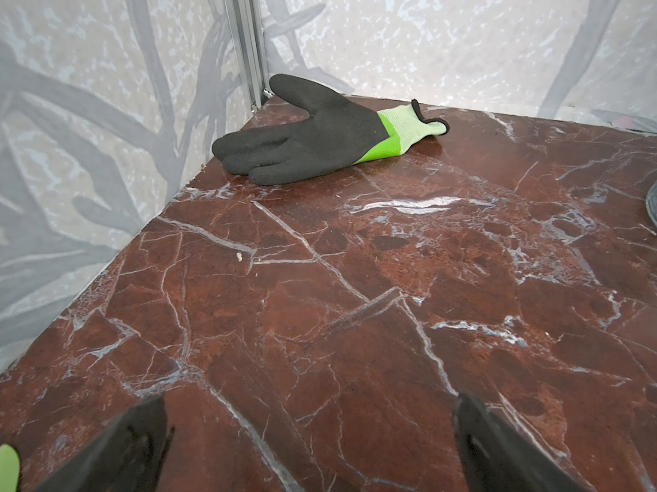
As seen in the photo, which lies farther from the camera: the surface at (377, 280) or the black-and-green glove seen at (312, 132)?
black-and-green glove seen at (312, 132)

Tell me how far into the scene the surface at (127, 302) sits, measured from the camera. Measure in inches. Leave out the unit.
7.9

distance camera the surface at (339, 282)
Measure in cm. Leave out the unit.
21.4

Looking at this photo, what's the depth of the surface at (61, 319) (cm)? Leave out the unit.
19.2

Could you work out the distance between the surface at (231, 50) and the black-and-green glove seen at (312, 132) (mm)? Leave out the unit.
204

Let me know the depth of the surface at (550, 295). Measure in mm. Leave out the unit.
210

